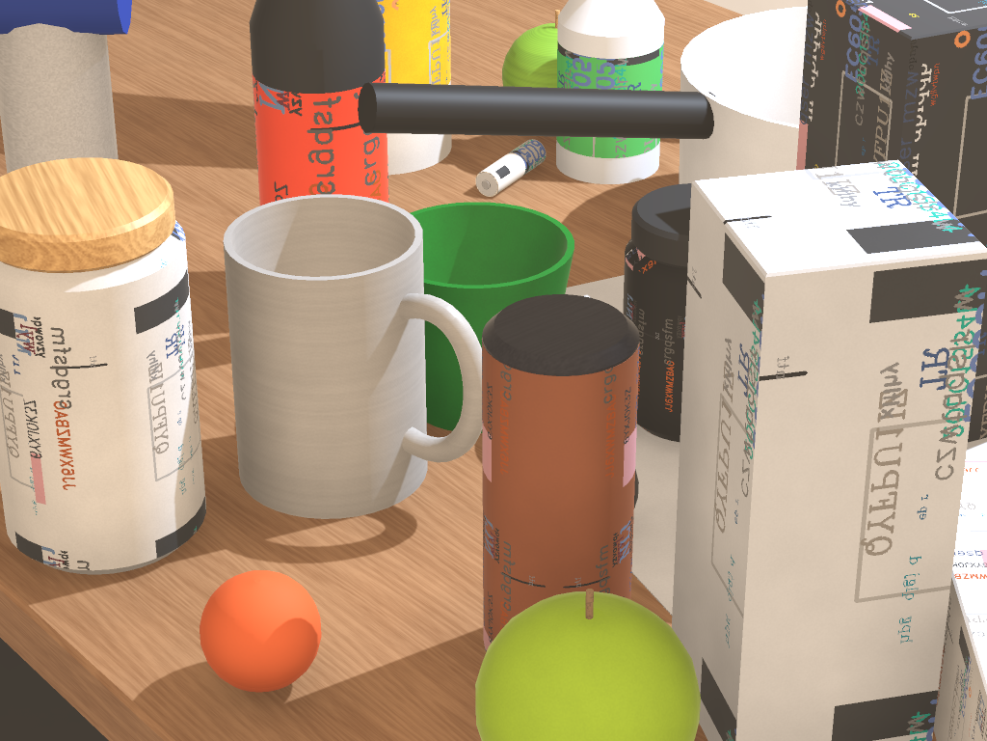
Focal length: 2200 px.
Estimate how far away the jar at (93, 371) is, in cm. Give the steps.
True span ≈ 15.7 cm
Opposite edges: (77, 158), (109, 573)
Span in the image = √((109 − 77)² + (573 − 158)²) = 416 px
Distance = focal length × true span ÷ span in the image = 2200 × 15.7 ÷ 416 = 83.0 cm
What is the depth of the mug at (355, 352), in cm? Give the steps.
True span ≈ 12.9 cm
Opposite edges: (345, 195), (367, 513)
Span in the image = √((367 − 345)² + (513 − 195)²) = 319 px
Distance = focal length × true span ÷ span in the image = 2200 × 12.9 ÷ 319 = 89.0 cm
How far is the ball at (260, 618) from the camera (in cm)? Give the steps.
True span ≈ 4.2 cm
Opposite edges: (260, 570), (260, 691)
Span in the image = 691 − 570 = 121 px
Distance = focal length × true span ÷ span in the image = 2200 × 4.2 ÷ 121 = 76.4 cm
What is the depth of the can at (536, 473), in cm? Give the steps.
True span ≈ 5.2 cm
Opposite edges: (483, 473), (634, 473)
Span in the image = 634 − 483 = 151 px
Distance = focal length × true span ÷ span in the image = 2200 × 5.2 ÷ 151 = 75.8 cm
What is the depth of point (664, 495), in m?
0.894
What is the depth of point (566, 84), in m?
1.150
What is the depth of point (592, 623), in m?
0.702
